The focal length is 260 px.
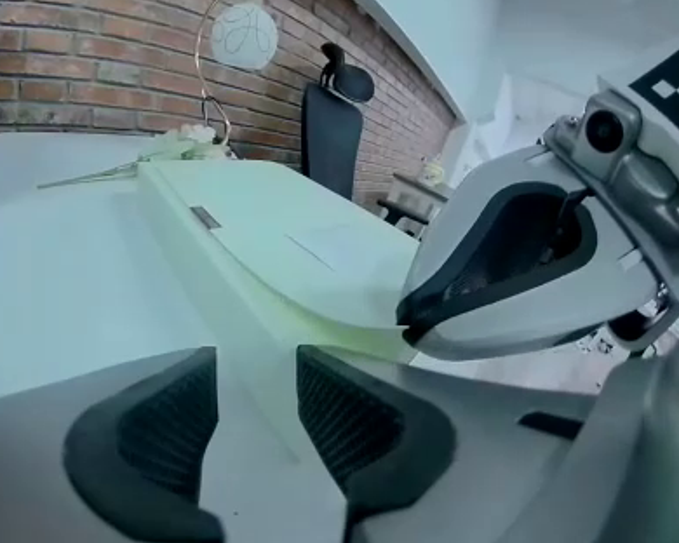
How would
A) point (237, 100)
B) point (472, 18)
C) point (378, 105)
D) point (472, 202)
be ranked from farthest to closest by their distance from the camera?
point (472, 18), point (378, 105), point (237, 100), point (472, 202)

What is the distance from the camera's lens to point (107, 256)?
165 mm

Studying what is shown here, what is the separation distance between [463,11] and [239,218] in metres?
2.263

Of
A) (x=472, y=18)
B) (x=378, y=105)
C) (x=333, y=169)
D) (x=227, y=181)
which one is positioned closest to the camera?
(x=227, y=181)

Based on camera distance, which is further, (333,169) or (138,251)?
(333,169)

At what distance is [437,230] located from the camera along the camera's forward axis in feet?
0.354

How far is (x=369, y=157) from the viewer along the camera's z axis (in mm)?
1545

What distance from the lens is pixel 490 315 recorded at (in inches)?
3.41

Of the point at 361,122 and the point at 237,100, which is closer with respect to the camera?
the point at 237,100

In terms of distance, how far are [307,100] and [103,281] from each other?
0.724 metres

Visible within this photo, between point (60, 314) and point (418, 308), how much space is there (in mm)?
204

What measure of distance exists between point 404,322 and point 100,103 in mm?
750

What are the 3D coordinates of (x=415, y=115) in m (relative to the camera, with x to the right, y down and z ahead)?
(0.606, -1.093, 1.747)

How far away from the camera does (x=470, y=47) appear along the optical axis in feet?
5.451

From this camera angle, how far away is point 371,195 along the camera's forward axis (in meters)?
1.861

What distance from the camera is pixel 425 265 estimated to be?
0.102 meters

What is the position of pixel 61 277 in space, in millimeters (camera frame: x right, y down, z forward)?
(-200, 15, 126)

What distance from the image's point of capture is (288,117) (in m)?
0.878

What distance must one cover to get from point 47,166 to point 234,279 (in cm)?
39.8

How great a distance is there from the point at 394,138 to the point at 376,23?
2.600 feet

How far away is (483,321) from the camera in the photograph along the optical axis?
0.286 feet

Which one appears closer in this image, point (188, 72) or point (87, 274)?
point (87, 274)

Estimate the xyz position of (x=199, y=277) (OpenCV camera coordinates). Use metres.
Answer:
(-0.093, 0.007, 0.160)
